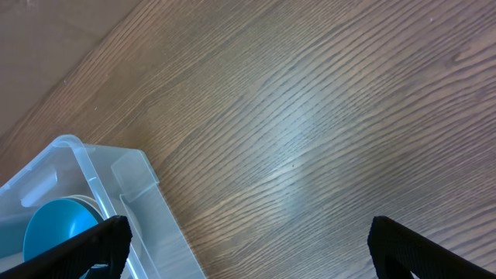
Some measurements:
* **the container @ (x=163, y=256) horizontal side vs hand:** Left.
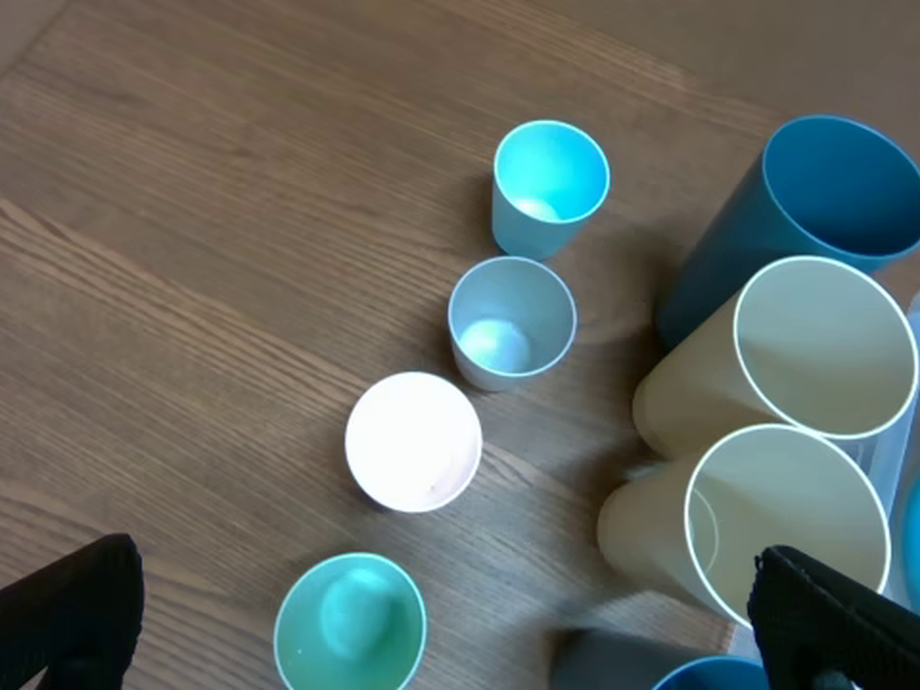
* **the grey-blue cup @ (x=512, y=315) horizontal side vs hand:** Right.
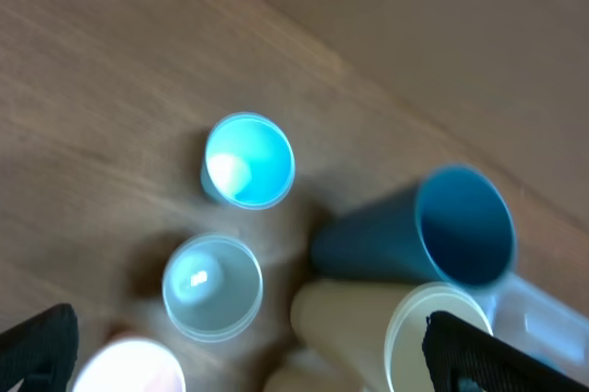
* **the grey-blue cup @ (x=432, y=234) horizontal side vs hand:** Right.
